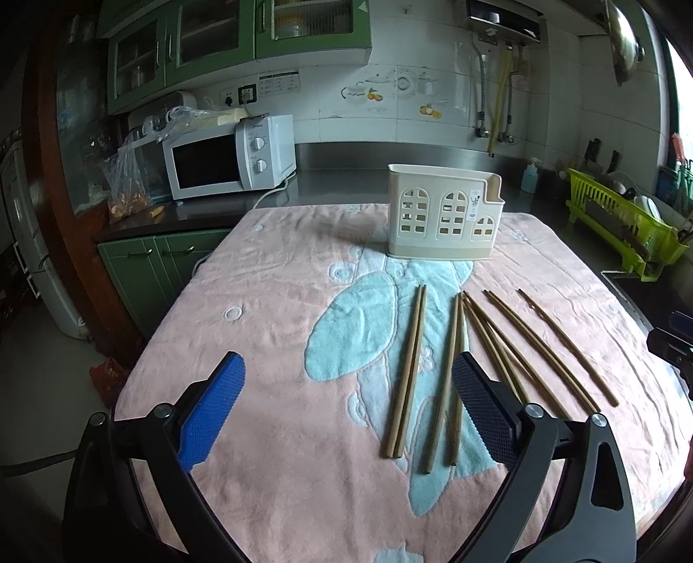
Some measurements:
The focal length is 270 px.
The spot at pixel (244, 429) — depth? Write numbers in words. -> Twenty centimetres.
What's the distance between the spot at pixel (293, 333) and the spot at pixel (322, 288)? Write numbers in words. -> Nine centimetres.
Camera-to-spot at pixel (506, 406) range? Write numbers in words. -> Seven centimetres.
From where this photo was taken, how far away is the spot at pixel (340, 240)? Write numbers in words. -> Fifty centimetres.
